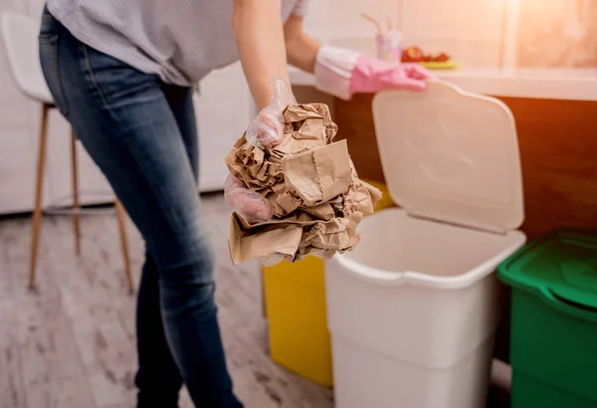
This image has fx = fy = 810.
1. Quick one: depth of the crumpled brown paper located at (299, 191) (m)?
Around 1.246 meters.
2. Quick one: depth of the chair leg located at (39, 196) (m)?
Around 2.830 meters.
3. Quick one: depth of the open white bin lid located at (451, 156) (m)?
Around 1.939 meters.
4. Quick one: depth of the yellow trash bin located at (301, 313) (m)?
Around 2.156 meters.
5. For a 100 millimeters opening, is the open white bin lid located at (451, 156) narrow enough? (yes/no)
No.
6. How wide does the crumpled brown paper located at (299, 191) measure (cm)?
Around 24.4 centimeters.
